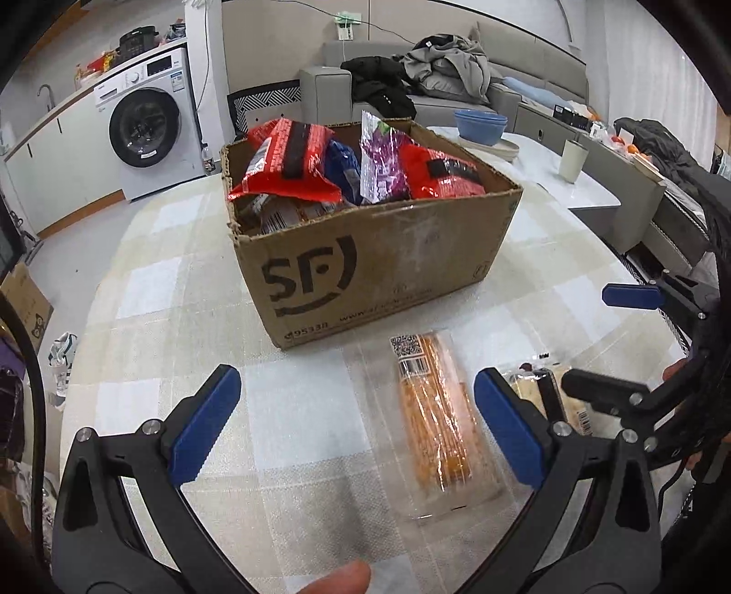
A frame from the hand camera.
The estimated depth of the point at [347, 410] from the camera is 21.1 cm.
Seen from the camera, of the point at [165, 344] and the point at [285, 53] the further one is the point at [285, 53].
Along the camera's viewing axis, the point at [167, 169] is 188.7 cm out.
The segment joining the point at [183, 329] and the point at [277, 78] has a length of 292.1 cm.
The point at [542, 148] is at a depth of 114.2 cm.
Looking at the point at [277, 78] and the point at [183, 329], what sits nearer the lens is the point at [183, 329].
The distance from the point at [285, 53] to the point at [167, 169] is 158.1 cm.
